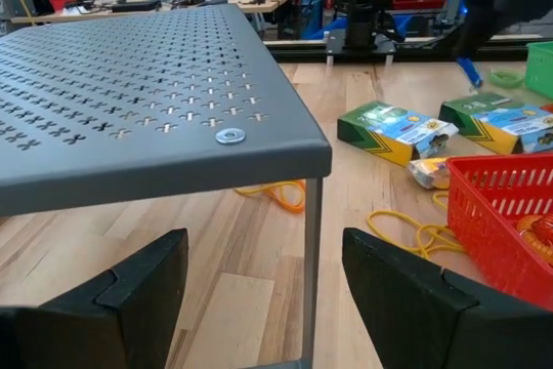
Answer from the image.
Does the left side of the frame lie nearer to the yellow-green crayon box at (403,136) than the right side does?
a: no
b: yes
a

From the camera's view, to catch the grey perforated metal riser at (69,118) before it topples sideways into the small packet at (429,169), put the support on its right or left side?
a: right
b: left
a

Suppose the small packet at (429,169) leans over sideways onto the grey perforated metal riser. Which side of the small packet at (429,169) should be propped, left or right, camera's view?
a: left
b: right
a

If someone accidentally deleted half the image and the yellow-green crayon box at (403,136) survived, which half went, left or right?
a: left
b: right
a

